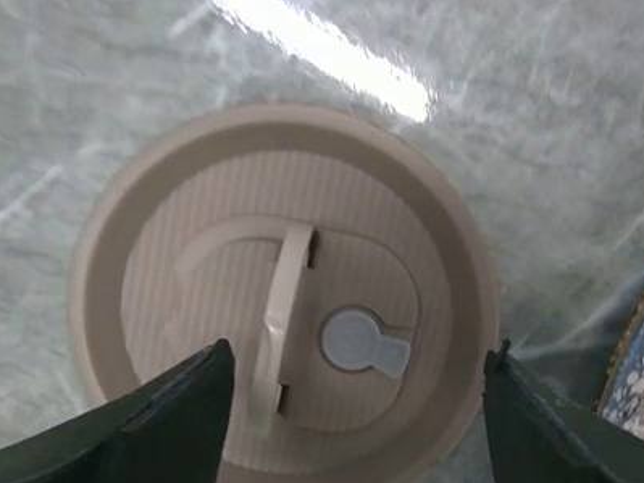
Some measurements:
In this image, is point column 26, row 343 over 400 mm away from the camera? Return a boolean.

false

Depth reading at point column 244, row 420?

177 mm

how about point column 29, row 344, is it farther than 480 mm from the camera
Return a boolean.

false

